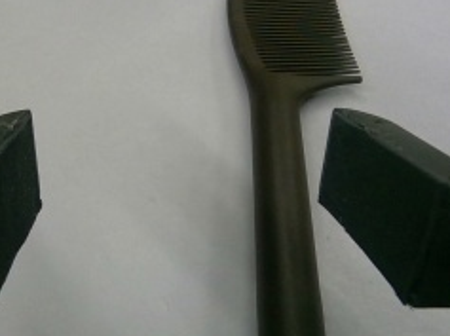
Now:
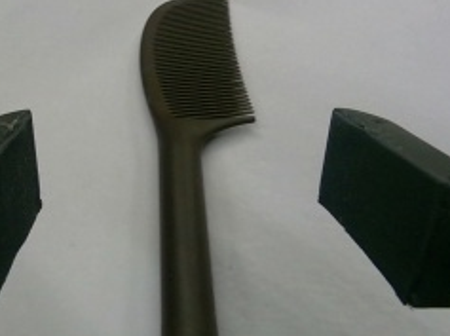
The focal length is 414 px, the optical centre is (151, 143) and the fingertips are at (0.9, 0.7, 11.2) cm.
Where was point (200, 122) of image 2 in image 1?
[298, 78]
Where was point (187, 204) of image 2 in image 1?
[287, 165]
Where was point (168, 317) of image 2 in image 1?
[266, 285]
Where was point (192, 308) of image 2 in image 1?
[296, 277]
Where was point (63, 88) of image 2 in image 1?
[140, 34]
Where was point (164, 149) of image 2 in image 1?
[257, 104]
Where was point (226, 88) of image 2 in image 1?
[328, 44]
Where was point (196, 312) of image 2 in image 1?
[300, 282]
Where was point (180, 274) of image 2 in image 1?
[281, 240]
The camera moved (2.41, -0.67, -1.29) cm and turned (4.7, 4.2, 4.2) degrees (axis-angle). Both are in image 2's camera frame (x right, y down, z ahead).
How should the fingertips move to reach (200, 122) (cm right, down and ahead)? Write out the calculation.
Same point in image 1: (298, 78)
Lens distortion: small
Corrected for the turn = (298, 78) rotated by (-4.7, -4.2, -4.2) degrees = (260, 104)
Disparity in x = 260 - 200 = 60 px
Pixels from centre = 260 - 151 = 109 px
Depth = (focal length · move right - pixels from centre · move ahead) / disparity = (414 · 2.41 - 109 · (-1.29)) / 60 = (997.74 - (-140.61)) / 60 = 1138.35 / 60 = 19.0 cm
Right of the camera = (x - centre x) · depth / focal length = (200 - 151) · 19.0 / 414 = 2.2 cm
Down from the camera = (y - centre y) · depth / focal length = (122 - 143) · 19.0 / 414 = -1.0 cm
Offset = (right, down, depth) - fingertips = (2.2, -1.0, 19.0) - (0.9, 0.7, 11.2) = (1.3, -1.7, 7.8) cm
Is that point where the fingertips would close? no
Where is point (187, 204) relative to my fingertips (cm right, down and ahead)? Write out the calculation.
Same point in image 1: (287, 165)
Lens distortion: small
Corrected for the turn = (287, 165) rotated by (-4.7, -4.2, -4.2) degrees = (257, 190)
Disparity in x = 257 - 187 = 70 px
Pixels from centre = 257 - 151 = 106 px
Depth = (focal length · move right - pixels from centre · move ahead) / disparity = (414 · 2.41 - 106 · (-1.29)) / 70 = (997.74 - (-136.74)) / 70 = 1134.48 / 70 = 16.2 cm
Right of the camera = (x - centre x) · depth / focal length = (187 - 151) · 16.2 / 414 = 1.4 cm
Down from the camera = (y - centre y) · depth / focal length = (204 - 143) · 16.2 / 414 = 2.4 cm
Offset = (right, down, depth) - fingertips = (1.4, 2.4, 16.2) - (0.9, 0.7, 11.2) = (0.5, 1.7, 5.0) cm
Is that point where the fingertips would close? no
